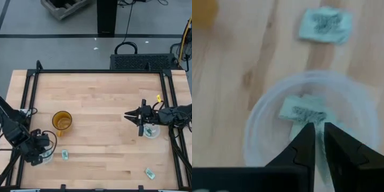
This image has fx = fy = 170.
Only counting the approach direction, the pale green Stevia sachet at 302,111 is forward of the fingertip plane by 6.5 centimetres.
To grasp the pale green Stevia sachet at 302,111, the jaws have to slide left.
